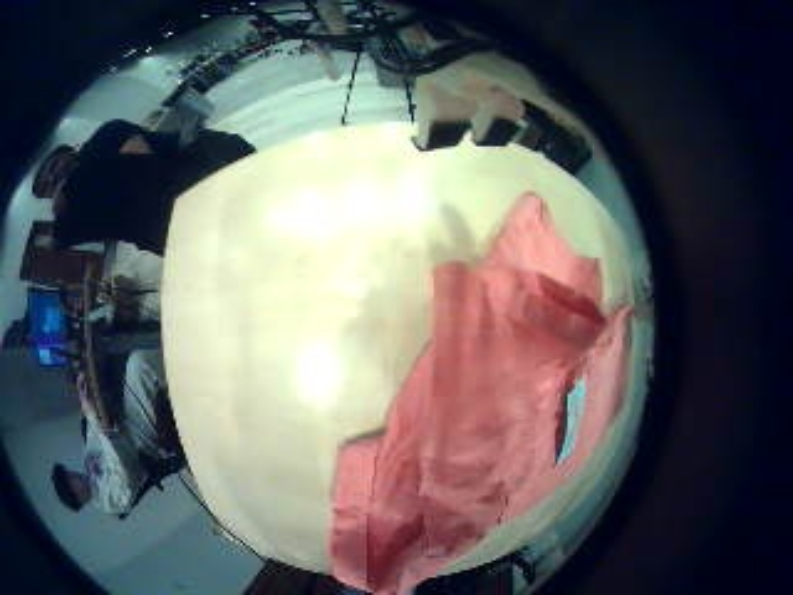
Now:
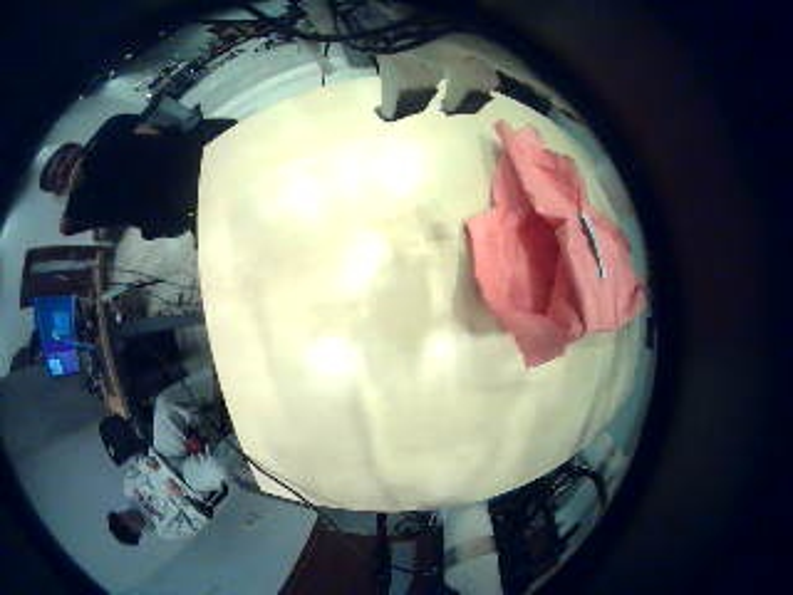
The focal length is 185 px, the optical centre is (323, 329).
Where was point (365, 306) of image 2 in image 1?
[311, 479]
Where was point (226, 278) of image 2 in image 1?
[188, 395]
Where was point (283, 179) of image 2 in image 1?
[239, 312]
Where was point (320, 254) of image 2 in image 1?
[272, 424]
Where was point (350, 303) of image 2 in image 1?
[297, 473]
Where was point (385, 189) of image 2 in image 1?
[355, 377]
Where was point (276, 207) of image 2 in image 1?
[230, 348]
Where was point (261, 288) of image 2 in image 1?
[218, 424]
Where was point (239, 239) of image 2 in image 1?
[196, 363]
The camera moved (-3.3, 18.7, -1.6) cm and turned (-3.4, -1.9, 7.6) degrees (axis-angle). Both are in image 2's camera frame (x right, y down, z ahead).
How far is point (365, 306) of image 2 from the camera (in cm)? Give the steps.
In image 1: (311, 479)
Lens distortion: too large to triangulate
Depth by eye ≈ 20.2 cm
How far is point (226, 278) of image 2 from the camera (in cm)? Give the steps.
In image 1: (188, 395)
Lens distortion: too large to triangulate
Depth by eye ≈ 25.6 cm
